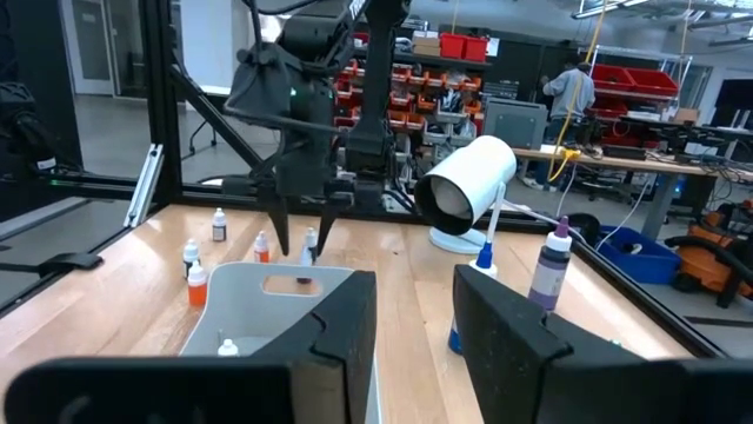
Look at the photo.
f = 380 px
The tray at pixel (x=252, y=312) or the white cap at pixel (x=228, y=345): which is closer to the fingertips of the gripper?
white cap

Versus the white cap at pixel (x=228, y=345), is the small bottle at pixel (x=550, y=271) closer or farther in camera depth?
farther

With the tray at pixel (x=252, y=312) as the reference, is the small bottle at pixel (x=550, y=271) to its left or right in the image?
right

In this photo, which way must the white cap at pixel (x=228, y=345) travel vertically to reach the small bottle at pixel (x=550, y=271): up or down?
up

